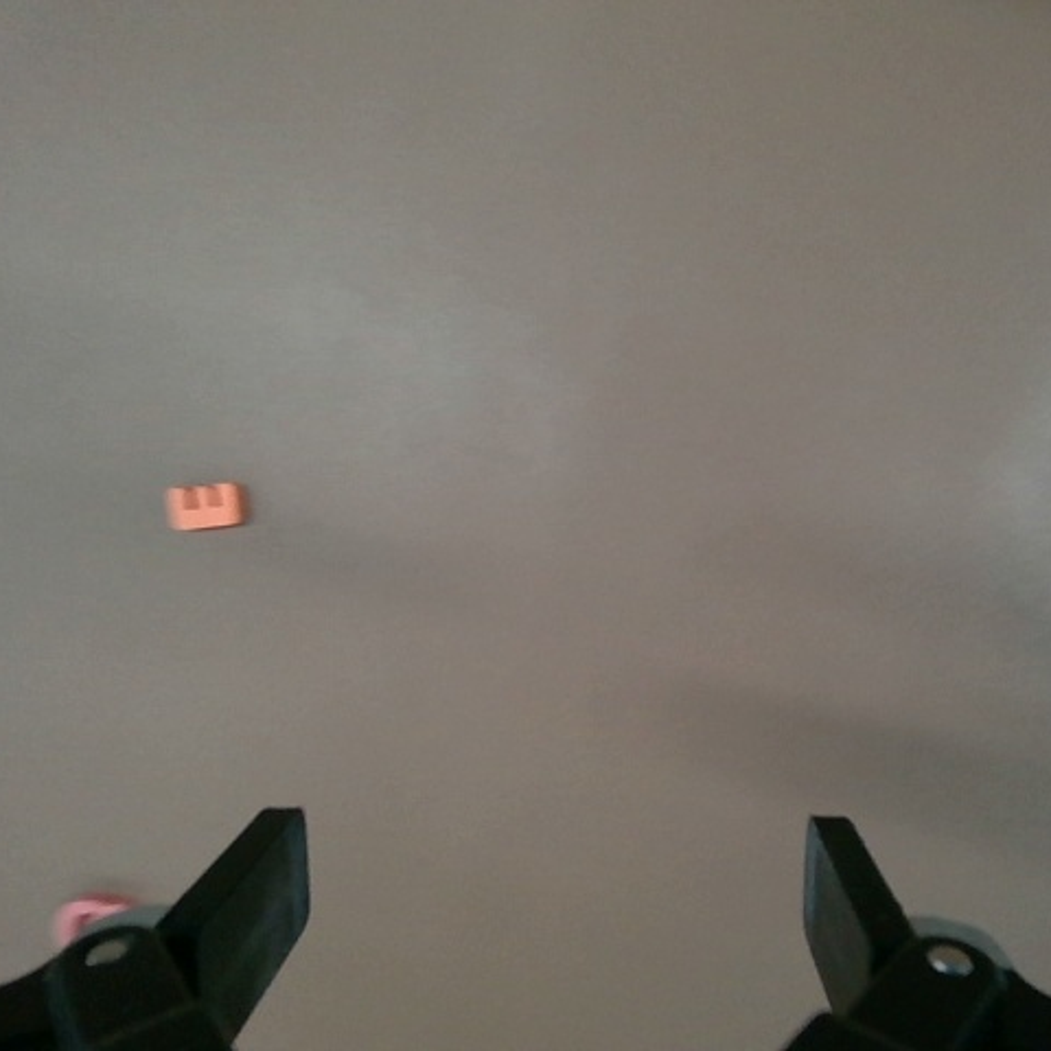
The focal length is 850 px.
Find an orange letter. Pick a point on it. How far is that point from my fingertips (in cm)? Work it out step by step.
Where the fingertips would meet: pixel (558, 855), depth ≈ 16.4 cm
Orange letter: pixel (206, 504), depth ≈ 39.7 cm
Forward = object depth - fingertip depth = 39.7 - 16.4 = 23.3 cm
Right of the fingertips ≈ -18.0 cm
Down from the fingertips ≈ -7.6 cm
Straight-line distance = √(forward² + right² + down²) = √(23.3² + (-18.0)² + (-7.6)²) = 30.4 cm
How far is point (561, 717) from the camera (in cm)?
39.6
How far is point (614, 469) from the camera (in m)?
0.39
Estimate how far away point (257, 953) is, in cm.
12.9
